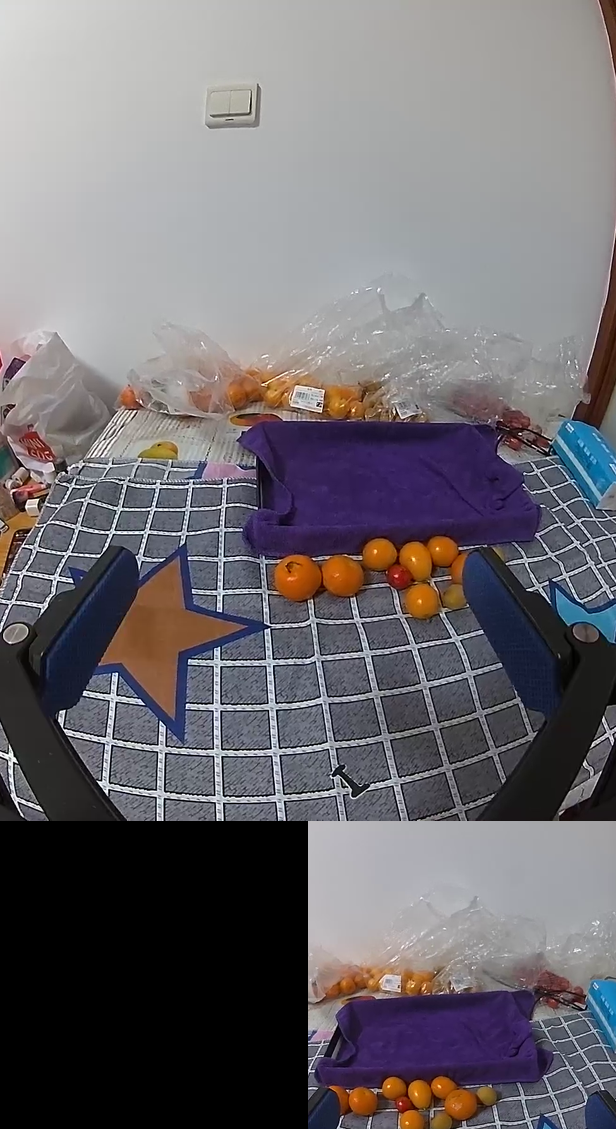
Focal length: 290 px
How far is pixel (578, 1016) from me, looking through this camera in cm?
=> About 51.9 cm.
Let me know the depth of pixel (412, 831). [cm]
=> Its depth is about 61.3 cm.
Camera-to-small red fruit at (404, 1103) range in cm?
=> Roughly 35.0 cm from the viewpoint.
Is pixel (573, 831) at a shallower depth than the purple towel at (432, 1033)? True or false?
=> False
how far the small red fruit at (404, 1103) from the purple towel at (432, 1033)
[cm]
=> That's roughly 17.3 cm.
